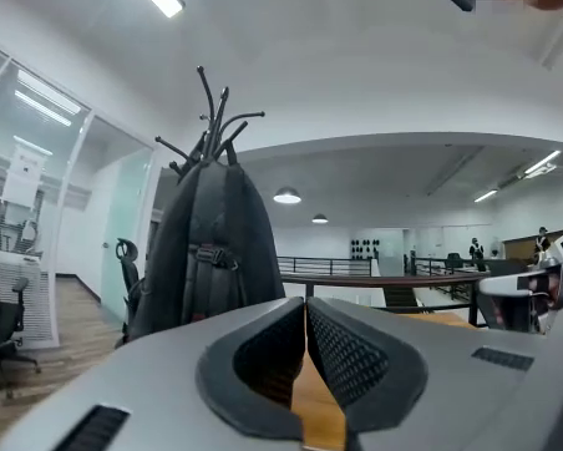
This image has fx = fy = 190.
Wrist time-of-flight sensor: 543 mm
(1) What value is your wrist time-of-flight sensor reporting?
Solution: My wrist time-of-flight sensor is reporting 543 mm.
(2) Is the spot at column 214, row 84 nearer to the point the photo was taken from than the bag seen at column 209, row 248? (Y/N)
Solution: N
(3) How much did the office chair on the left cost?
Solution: I can't tell from a photo.
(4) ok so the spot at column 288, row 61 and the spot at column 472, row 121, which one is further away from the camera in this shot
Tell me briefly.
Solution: The farther one is the spot at column 288, row 61.
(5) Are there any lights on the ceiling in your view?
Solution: Yes, there are several lights on the ceiling.
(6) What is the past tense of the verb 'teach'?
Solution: It's 'taught'.
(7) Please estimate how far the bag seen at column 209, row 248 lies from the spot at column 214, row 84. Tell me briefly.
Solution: Roughly 2.87 m.
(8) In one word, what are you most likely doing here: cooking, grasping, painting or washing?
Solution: Grasping.
